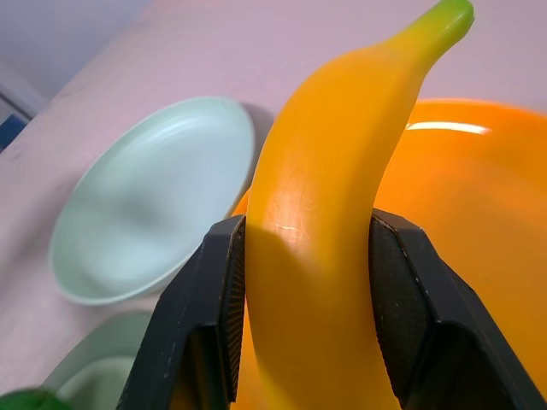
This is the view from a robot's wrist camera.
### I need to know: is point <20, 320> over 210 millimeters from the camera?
Yes

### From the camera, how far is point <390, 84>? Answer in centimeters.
9.1

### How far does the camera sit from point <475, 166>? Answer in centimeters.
18.1

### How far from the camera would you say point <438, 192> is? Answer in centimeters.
18.2

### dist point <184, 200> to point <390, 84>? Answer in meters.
0.210

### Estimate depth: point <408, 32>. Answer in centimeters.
9.9

